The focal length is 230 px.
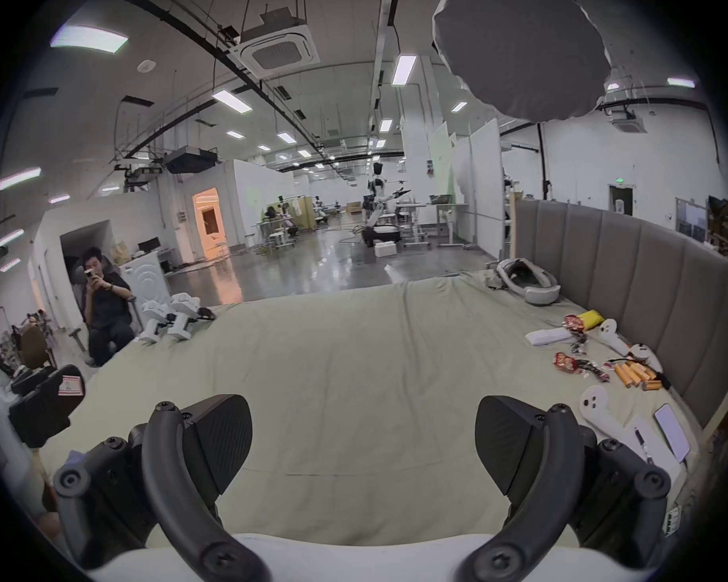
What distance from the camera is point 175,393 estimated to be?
1.394 ft

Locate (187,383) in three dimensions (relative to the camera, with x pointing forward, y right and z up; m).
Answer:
(0.468, -0.492, -0.254)

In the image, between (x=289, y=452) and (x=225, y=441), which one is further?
(x=289, y=452)

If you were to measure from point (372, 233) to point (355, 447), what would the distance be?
3.892 meters

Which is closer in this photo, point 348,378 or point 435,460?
point 435,460

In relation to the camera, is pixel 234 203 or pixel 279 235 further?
pixel 234 203

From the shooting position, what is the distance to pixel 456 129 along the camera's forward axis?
5.248 meters

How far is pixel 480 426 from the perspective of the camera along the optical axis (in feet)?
0.275

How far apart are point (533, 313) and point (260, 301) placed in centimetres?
110.1

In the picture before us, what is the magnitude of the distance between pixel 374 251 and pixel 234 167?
540.3 cm

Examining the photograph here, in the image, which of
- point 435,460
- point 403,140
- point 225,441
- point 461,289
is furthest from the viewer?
point 403,140

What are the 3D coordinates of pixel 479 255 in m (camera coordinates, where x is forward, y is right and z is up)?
(2.969, 1.656, 0.518)

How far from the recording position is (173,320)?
0.829 m

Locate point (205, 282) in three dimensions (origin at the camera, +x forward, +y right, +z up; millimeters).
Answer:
(3817, -3171, 190)

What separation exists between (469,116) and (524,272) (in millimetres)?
7256

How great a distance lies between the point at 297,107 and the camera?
5201 millimetres

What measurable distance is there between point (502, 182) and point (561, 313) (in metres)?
2.175

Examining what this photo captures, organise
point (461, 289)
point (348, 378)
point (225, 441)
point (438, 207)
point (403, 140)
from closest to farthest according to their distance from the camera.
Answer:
point (225, 441) < point (348, 378) < point (461, 289) < point (438, 207) < point (403, 140)

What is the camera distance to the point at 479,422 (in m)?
0.087

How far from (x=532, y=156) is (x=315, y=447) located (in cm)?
925.5

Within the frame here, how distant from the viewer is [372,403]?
1.320 feet

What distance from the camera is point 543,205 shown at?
0.673 metres

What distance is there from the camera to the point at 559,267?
0.639 metres
